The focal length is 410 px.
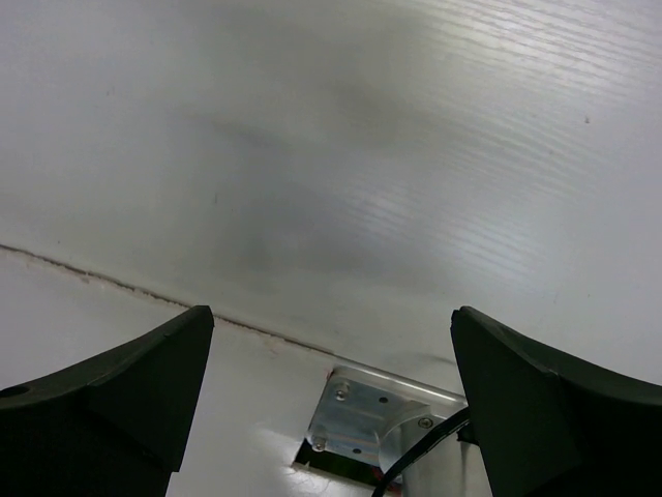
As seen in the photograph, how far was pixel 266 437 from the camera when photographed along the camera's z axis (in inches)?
12.84

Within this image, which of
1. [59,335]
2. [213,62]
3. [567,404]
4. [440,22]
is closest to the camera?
[567,404]

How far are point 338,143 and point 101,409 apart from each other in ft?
0.541

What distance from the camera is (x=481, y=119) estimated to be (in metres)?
0.196

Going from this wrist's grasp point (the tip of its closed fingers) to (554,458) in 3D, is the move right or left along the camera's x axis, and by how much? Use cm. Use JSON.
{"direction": "right", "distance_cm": 4.5}

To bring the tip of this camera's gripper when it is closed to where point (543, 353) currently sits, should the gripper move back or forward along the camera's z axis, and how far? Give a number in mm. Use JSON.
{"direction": "back", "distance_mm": 53}

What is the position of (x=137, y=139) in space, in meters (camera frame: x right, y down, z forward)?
(-0.112, -0.064, 0.225)

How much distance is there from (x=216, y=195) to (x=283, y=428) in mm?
191

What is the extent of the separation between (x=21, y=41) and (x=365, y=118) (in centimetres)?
18.3

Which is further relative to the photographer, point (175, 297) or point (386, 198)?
point (175, 297)

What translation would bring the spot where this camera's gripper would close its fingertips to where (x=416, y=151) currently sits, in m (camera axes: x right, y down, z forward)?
(0.042, -0.074, 0.059)

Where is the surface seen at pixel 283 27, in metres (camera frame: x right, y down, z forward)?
(-0.026, -0.106, 0.189)

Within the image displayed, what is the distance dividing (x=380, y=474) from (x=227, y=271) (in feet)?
0.585

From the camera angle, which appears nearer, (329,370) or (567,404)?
(567,404)

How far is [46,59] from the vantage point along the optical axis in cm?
21.2

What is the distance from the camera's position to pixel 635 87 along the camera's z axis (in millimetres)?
181

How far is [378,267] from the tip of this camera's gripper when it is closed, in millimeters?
98

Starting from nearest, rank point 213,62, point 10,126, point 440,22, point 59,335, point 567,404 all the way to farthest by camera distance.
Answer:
point 567,404
point 440,22
point 213,62
point 10,126
point 59,335

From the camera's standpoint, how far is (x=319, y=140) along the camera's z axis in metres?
0.212

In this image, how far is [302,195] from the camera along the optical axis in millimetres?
228

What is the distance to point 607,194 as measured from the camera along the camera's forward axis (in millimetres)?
204

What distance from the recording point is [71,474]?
0.234 feet

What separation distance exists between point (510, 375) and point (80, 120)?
0.814 feet

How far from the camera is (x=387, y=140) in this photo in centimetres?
20.7

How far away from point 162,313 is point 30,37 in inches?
6.77

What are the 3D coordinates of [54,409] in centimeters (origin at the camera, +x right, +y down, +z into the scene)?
(-4.7, 2.6, 6.7)

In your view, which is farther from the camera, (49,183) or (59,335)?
(59,335)
